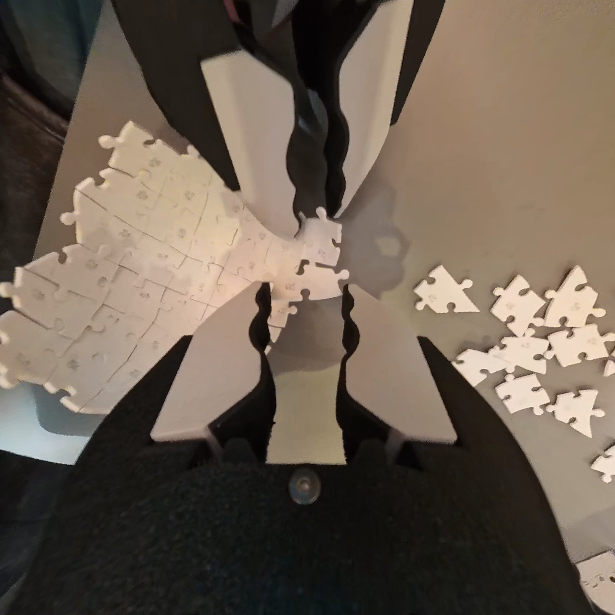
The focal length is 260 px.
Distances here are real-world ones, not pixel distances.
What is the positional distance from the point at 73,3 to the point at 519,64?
33.5 cm

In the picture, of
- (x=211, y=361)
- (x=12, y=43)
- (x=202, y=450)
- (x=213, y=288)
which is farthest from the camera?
(x=12, y=43)

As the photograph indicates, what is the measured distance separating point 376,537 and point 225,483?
2.8cm

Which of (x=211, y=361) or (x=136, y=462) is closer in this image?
(x=136, y=462)

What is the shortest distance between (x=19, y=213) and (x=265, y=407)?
334 millimetres

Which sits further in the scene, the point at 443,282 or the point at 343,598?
the point at 443,282

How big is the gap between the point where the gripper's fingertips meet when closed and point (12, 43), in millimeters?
323

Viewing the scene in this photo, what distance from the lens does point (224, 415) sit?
0.065 metres

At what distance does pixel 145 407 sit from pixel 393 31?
0.443ft

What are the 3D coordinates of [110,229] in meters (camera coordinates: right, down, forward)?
(-0.096, -0.038, 0.125)

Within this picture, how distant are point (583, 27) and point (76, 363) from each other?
0.284 metres

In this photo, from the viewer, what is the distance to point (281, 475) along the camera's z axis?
1.99 inches

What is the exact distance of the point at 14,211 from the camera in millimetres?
242

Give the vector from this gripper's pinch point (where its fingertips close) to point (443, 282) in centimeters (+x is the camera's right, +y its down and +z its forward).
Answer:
(8.9, -0.6, 2.5)

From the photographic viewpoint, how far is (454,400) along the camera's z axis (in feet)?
0.229

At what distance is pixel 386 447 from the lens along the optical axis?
64 millimetres

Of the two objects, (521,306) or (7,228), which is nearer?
(521,306)

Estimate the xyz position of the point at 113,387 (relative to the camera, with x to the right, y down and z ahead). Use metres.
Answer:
(-0.100, 0.041, 0.133)

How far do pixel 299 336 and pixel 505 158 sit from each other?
0.166m

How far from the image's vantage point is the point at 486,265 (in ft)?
0.535

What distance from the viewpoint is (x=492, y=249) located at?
0.159 meters

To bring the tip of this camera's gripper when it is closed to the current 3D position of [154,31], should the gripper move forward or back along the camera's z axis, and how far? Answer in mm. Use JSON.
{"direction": "back", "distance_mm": 83}

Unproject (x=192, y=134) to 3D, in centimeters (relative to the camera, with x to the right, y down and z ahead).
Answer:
(-3.6, -5.4, 8.0)

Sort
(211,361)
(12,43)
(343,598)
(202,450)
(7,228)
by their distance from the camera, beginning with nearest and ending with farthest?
(343,598) → (202,450) → (211,361) → (12,43) → (7,228)

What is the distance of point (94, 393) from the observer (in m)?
0.128

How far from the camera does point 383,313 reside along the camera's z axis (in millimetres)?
104

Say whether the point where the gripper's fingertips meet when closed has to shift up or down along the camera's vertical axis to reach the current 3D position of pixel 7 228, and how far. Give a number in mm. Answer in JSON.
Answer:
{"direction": "up", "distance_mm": 66}
